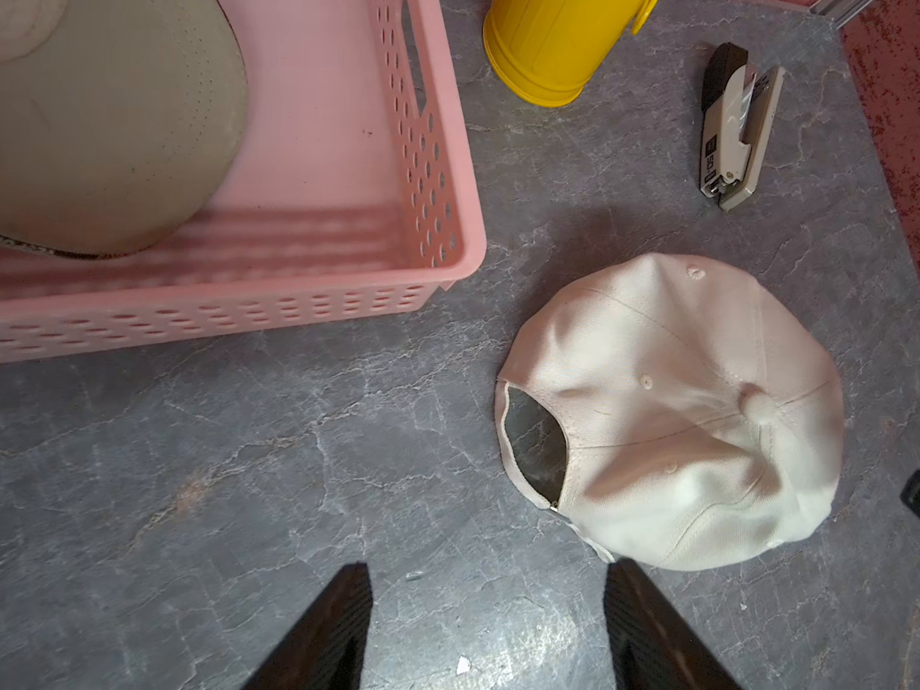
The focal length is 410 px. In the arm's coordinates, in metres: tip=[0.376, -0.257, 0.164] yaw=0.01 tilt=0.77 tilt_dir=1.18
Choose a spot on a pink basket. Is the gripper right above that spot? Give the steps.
Pink basket: pixel (341, 223)
Going straight down, the gripper lands at: (396, 504)
Offset right in the image ≈ -0.040 m
Offset up in the image ≈ 0.155 m
Image right, in the arm's axes = (cos(yaw), sin(yaw)) = (cos(0.01), sin(0.01)) = (1.000, 0.010)
Image up, in the arm's axes = (-sin(yaw), cos(yaw)) = (-0.010, 1.000)
Move = offset right * image right + offset up * image up = -0.040 * (1.000, 0.010) + 0.155 * (-0.010, 1.000) = (-0.042, 0.155) m
Target = tip + move = (0.376, -0.257) + (-0.042, 0.155) = (0.334, -0.102) m
Length of the move = sqrt((-0.042)^2 + 0.155^2) = 0.161 m
Lined up (within 0.02 m)? 0.161 >= 0.02, so no
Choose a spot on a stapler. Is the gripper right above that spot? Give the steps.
Stapler: pixel (740, 97)
Going straight down, the gripper lands at: (396, 504)
Offset right in the image ≈ 0.290 m
Offset up in the image ≈ 0.320 m
Image right, in the arm's axes = (cos(yaw), sin(yaw)) = (cos(0.01), sin(0.01)) = (1.000, 0.010)
Image up, in the arm's axes = (-sin(yaw), cos(yaw)) = (-0.010, 1.000)
Move = offset right * image right + offset up * image up = 0.290 * (1.000, 0.010) + 0.320 * (-0.010, 1.000) = (0.287, 0.323) m
Target = tip + move = (0.376, -0.257) + (0.287, 0.323) = (0.663, 0.066) m
Length of the move = sqrt(0.287^2 + 0.323^2) = 0.432 m
Lined up (within 0.02 m)? 0.432 >= 0.02, so no
